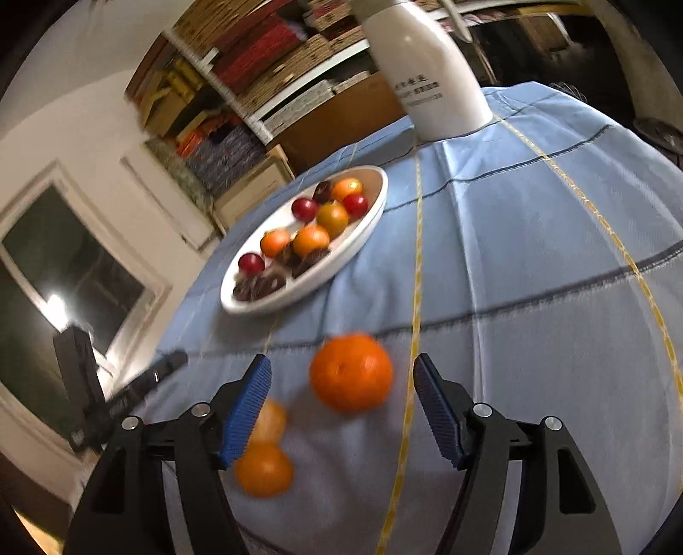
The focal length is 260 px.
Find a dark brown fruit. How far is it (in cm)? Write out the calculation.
Pixel: (314, 257)
Endpoints: (292, 274), (325, 248)
Span in pixels = √((325 - 292)² + (274 - 248)²) = 42 px
Physical span ≈ 4.0 cm
Distance = focal length × physical span / span in pixels = 260 × 4.0 / 42 = 24.8 cm
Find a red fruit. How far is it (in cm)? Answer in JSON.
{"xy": [304, 208], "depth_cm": 36.3}
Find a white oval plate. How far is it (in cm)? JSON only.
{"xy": [373, 178], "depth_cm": 30.4}
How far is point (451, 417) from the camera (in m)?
0.07
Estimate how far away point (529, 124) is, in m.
0.23
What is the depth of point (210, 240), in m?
1.54
